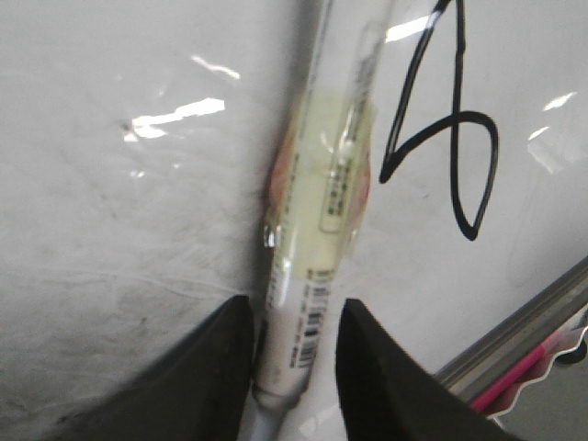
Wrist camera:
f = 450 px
Am I right that pixel (x=242, y=356) is closer to the camera than pixel (x=480, y=168), or not?
yes
How much distance separates the camera from the marker at pixel (x=321, y=221)?
103 millimetres
the depth at pixel (x=345, y=283)?
143 millimetres
How far away does pixel (x=230, y=130) sit from the point where this was shot?
101 millimetres
